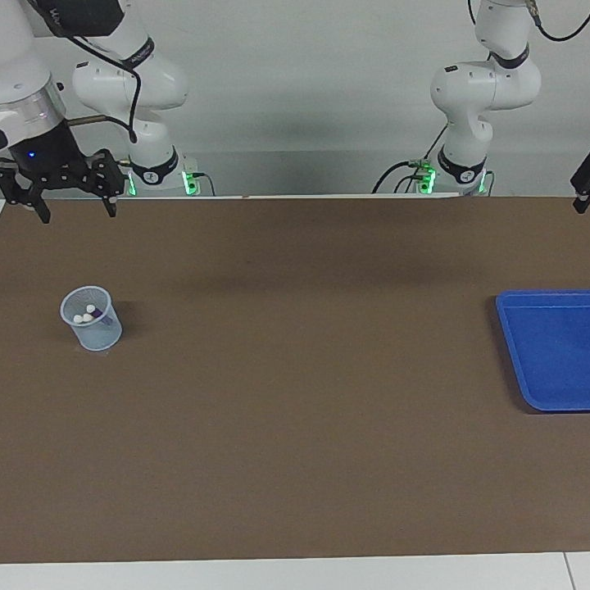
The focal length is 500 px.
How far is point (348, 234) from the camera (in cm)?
117.2
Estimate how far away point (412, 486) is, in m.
0.85
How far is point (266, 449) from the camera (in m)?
0.88
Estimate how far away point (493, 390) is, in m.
0.95
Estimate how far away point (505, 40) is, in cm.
104.2
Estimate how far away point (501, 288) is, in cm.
107.3
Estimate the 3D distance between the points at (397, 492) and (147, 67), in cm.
97.1
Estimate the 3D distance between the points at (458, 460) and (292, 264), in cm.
52.7
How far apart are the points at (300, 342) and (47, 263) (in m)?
0.59
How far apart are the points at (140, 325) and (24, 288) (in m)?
0.28
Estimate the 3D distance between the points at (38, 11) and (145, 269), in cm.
63.1
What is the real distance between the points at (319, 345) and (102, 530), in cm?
48.8
